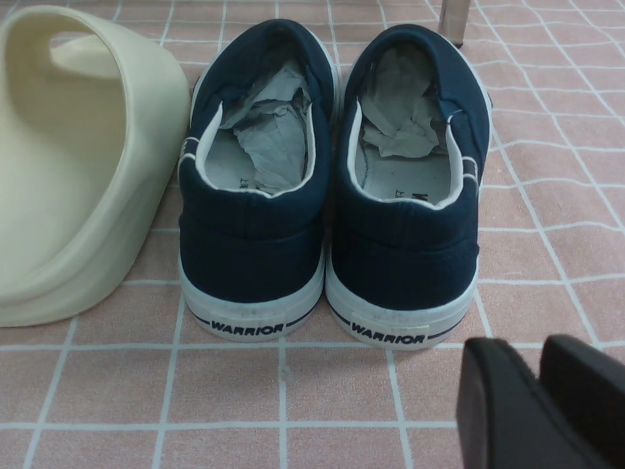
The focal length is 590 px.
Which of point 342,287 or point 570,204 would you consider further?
point 570,204

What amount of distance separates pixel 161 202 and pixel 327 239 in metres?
0.112

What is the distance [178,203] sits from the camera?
0.343m

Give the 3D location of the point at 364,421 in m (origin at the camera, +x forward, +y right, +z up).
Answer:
(0.244, 0.022, -0.077)

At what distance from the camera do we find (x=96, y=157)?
0.345 meters

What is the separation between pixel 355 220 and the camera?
0.780ft

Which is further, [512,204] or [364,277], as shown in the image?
[512,204]

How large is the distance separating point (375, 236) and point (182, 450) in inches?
4.47

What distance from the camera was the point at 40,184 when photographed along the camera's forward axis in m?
0.319

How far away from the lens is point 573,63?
0.497 m

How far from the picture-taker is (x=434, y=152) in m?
0.294

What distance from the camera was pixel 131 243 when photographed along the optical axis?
296 millimetres

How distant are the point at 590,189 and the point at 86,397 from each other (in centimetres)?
30.8

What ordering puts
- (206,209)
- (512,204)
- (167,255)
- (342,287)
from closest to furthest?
1. (206,209)
2. (342,287)
3. (167,255)
4. (512,204)

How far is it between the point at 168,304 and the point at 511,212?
202mm

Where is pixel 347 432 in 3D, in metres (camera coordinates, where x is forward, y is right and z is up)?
(0.239, 0.014, -0.080)

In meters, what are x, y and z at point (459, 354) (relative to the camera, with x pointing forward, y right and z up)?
(0.271, 0.067, -0.054)

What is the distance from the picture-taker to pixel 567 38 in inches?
20.93

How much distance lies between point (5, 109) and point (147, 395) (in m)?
0.188

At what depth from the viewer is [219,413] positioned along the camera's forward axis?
0.796ft

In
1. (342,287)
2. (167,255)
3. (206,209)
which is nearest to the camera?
(206,209)

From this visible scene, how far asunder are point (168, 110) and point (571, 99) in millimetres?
296

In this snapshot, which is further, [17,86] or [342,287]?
[17,86]
